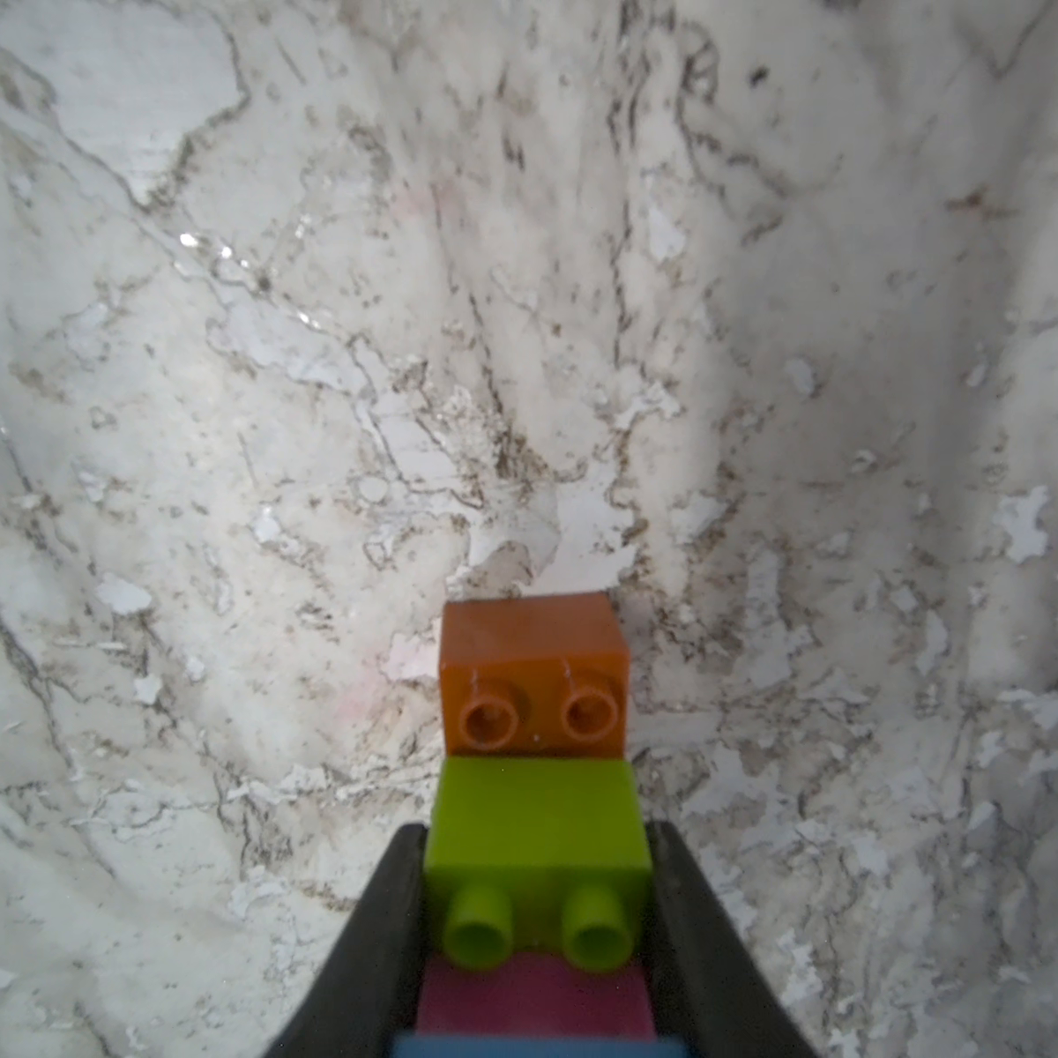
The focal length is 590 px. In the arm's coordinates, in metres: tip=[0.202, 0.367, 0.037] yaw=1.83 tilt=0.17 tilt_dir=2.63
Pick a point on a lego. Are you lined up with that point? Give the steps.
Lego: pixel (530, 915)
Where the gripper would land: (525, 864)
Offset right in the picture ≈ -0.001 m
Offset up in the picture ≈ 0.005 m (measured parallel to the ground, though from here the point appears below the landing spot)
Picture right, in the arm's axes = (cos(yaw), sin(yaw)) = (cos(1.83), sin(1.83)) = (-0.256, 0.967)
Picture up, in the arm's axes = (-sin(yaw), cos(yaw)) = (-0.967, -0.256)
Move = offset right * picture right + offset up * picture up = -0.001 * (-0.256, 0.967) + 0.005 * (-0.967, -0.256) = (-0.005, -0.002) m
New position = tip + move = (0.202, 0.367) + (-0.005, -0.002) = (0.197, 0.365) m
Length of the move = sqrt((-0.005)^2 + (-0.002)^2) = 0.005 m
Lined up (within 0.02 m)? 0.005 < 0.02, so yes
